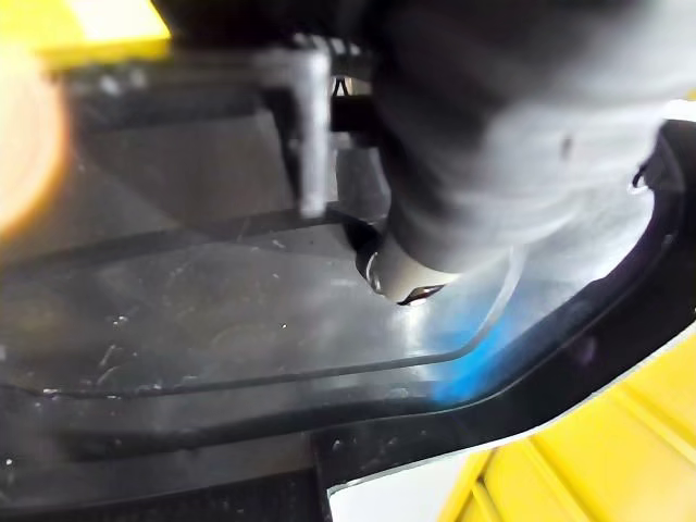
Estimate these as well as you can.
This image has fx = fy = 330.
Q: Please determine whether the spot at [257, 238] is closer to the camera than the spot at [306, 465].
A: Yes
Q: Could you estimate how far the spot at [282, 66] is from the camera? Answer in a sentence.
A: The depth is 7.6 centimeters.
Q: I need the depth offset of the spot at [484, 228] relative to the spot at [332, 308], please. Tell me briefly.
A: About -7.7 centimeters.
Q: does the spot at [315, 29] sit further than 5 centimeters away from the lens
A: Yes
